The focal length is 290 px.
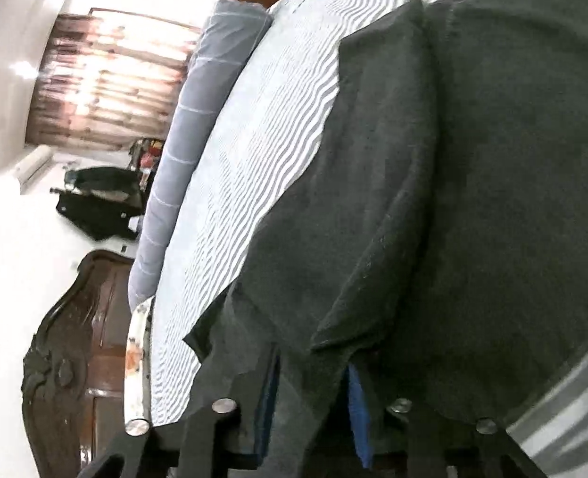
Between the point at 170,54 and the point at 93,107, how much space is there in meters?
1.068

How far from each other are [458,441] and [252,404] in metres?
0.063

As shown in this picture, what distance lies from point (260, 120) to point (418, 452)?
16.77 inches

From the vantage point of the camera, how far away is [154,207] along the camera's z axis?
106.3 cm

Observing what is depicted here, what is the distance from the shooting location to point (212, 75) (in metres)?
0.813

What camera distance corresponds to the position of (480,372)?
0.293 feet

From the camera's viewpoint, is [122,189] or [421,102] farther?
[122,189]

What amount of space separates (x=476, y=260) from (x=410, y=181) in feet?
0.155

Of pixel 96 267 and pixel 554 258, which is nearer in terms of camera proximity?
pixel 554 258

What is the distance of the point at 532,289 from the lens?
0.270 feet

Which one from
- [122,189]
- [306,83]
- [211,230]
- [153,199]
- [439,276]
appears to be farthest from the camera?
[122,189]

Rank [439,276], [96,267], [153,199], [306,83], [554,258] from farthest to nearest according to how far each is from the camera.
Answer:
[96,267], [153,199], [306,83], [439,276], [554,258]

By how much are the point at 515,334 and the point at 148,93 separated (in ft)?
11.528

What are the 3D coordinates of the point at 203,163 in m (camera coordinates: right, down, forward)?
(-0.270, -0.233, 0.828)

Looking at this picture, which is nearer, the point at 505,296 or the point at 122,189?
the point at 505,296

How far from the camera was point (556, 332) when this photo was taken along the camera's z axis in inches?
2.73

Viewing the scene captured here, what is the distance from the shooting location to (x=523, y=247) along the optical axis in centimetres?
8.9

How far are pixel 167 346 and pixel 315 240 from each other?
2.020ft

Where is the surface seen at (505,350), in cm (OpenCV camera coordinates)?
(8.3, 4.1, 8.5)

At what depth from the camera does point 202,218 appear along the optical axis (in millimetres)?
565

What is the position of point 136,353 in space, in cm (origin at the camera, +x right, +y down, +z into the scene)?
(-63.5, 42.9, 96.3)

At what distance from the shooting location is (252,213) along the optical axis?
0.306 m

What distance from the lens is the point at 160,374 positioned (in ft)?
2.259
